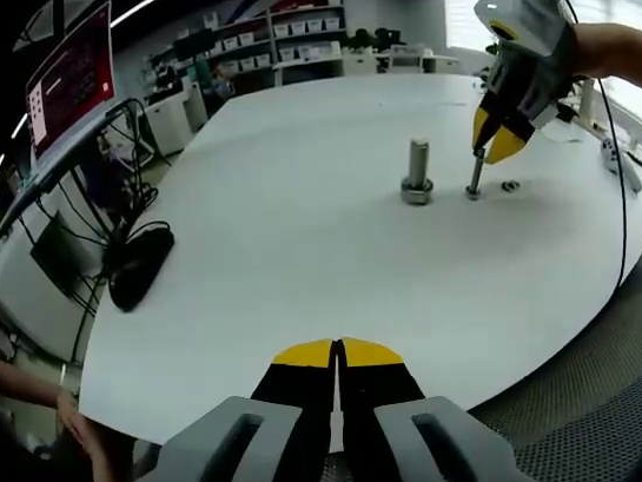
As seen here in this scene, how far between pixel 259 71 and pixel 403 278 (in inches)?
205.07

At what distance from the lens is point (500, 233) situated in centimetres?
20.0

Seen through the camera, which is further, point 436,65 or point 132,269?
point 436,65

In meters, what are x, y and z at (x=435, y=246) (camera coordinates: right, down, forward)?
(0.101, 0.006, 0.204)

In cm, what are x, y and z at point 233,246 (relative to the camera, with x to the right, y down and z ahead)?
(-8.9, 0.7, 24.4)

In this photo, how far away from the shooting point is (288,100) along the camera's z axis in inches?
27.07

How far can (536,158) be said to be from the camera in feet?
0.955

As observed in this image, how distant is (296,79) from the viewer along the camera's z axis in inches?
145.16

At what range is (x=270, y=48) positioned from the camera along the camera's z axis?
3.953 metres

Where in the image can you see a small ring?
(510, 186)

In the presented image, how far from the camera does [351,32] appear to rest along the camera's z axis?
12.102ft

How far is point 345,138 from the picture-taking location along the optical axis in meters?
0.396

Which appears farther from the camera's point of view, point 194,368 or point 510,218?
point 510,218

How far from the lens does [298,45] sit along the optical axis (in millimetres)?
3945

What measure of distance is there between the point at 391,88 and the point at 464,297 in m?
0.750

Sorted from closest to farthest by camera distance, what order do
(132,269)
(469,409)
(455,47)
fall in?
1. (469,409)
2. (132,269)
3. (455,47)

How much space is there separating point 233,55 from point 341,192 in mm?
5613

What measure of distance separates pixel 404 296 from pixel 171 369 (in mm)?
194
